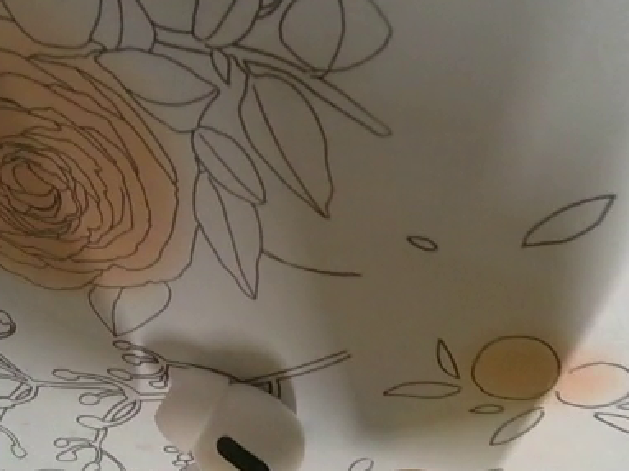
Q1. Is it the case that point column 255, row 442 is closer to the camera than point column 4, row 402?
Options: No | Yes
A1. Yes

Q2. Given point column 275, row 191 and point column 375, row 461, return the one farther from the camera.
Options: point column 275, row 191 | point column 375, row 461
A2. point column 375, row 461

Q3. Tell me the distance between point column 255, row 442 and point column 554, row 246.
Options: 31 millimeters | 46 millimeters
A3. 46 millimeters

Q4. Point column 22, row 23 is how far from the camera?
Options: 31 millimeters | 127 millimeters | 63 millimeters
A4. 63 millimeters

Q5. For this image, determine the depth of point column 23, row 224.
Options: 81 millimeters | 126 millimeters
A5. 81 millimeters

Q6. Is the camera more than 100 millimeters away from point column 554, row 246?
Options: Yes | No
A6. No

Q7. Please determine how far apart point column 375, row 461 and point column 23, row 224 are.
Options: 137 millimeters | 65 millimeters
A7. 65 millimeters

